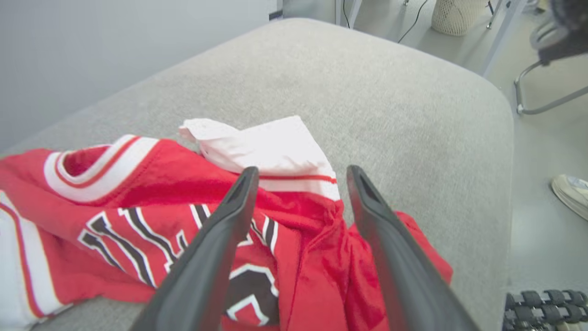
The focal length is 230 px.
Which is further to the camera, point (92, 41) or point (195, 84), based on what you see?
point (92, 41)

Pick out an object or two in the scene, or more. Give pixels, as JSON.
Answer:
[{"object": "whitish mesh bin", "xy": [457, 16]}, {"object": "white shoe", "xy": [572, 192]}]

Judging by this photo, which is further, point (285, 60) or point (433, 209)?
point (285, 60)

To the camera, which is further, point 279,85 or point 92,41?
point 92,41

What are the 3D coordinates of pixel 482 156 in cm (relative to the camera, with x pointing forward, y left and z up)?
(28.4, -24.6, 0.2)

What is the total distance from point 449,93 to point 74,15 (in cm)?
63.8

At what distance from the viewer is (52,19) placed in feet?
1.083

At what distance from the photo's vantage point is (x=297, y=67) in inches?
14.82

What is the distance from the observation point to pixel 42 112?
0.385 metres

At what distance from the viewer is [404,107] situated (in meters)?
0.330

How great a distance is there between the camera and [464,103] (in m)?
0.349

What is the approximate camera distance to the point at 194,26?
50.8 cm

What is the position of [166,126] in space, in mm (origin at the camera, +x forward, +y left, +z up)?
(248, 142, 35)

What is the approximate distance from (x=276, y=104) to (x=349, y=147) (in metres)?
0.112

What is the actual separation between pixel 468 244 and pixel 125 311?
28.1 centimetres

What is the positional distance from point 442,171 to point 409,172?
47 millimetres

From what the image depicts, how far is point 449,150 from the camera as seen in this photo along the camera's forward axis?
284 mm

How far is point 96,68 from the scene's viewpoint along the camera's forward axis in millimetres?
412
